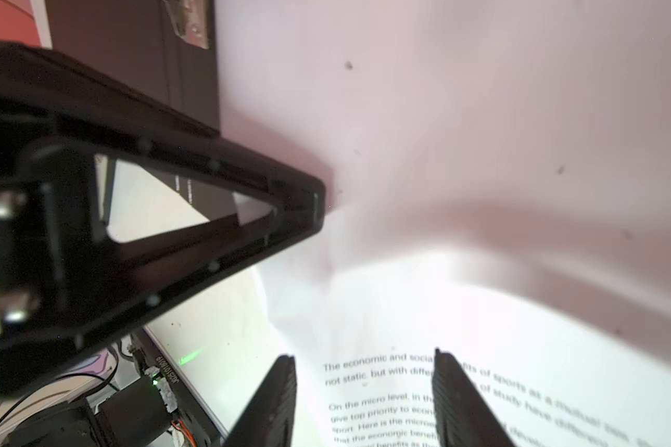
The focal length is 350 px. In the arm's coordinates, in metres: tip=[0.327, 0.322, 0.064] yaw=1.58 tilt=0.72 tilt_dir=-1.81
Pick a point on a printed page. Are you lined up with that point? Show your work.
Printed page: at (527, 403)
Where the gripper would land if lowered vertically: (439, 289)
Gap right in the image ≈ 0.034 m
Gap up in the image ≈ -0.028 m
Image right, in the arm's axes = (cos(yaw), sin(yaw)) = (cos(1.58), sin(1.58)) = (-0.009, 1.000)
Image up, in the arm's axes = (-sin(yaw), cos(yaw)) = (-1.000, -0.009)
Move = gap right × image right + gap up × image up = 0.034 × (-0.009, 1.000) + (-0.028) × (-1.000, -0.009) = (0.028, 0.034) m
Goal = tip + move = (0.327, 0.322) + (0.028, 0.034) = (0.355, 0.356) m
Distance to move = √(0.028² + 0.034²) = 0.044 m
Lined up (within 0.02 m)? 0.044 ≥ 0.02, so no
